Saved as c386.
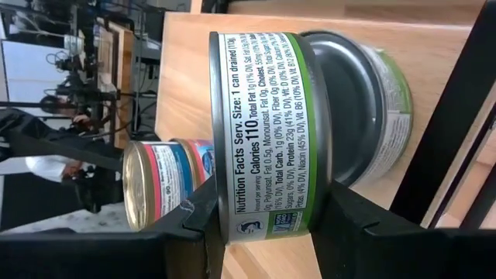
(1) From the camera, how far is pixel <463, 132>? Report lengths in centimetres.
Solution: 8.8
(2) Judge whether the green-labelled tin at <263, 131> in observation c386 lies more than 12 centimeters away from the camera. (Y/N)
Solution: N
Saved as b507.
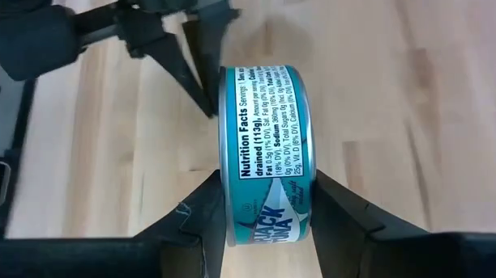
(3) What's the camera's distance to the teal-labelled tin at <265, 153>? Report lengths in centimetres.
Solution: 9.0
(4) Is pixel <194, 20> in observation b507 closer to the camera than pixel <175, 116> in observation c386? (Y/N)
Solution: Y
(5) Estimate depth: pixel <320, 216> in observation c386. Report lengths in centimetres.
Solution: 8.3
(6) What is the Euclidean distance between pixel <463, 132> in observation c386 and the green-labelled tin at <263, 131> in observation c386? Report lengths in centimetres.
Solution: 7.4
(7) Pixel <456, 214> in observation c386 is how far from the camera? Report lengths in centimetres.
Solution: 22.4
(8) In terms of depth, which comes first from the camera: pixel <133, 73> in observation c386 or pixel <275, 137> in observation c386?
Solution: pixel <275, 137> in observation c386
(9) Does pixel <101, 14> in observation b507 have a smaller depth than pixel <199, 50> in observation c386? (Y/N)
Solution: Y
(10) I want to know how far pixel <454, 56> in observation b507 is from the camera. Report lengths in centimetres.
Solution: 18.5
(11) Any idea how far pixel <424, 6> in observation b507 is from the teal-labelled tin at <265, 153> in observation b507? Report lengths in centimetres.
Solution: 20.0
